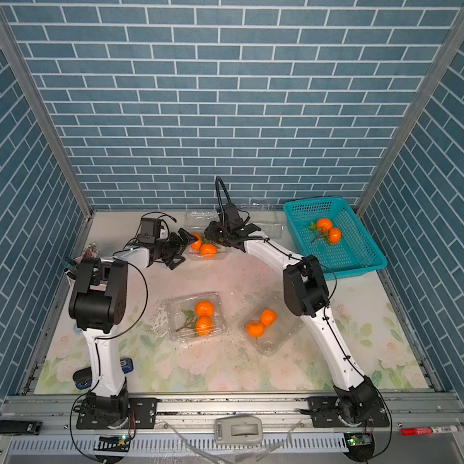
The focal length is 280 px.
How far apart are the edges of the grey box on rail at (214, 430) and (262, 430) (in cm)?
11.7
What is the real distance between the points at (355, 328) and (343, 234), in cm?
37.2
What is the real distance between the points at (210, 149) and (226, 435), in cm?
87.4
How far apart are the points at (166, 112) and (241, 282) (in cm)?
63.4
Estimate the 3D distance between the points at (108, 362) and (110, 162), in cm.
74.6
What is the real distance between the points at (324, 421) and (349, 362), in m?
0.199
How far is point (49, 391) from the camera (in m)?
0.790
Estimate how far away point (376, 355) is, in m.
0.859
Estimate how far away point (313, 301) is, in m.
0.674
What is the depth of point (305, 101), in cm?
90.8
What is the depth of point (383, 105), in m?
0.930
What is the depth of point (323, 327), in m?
0.672
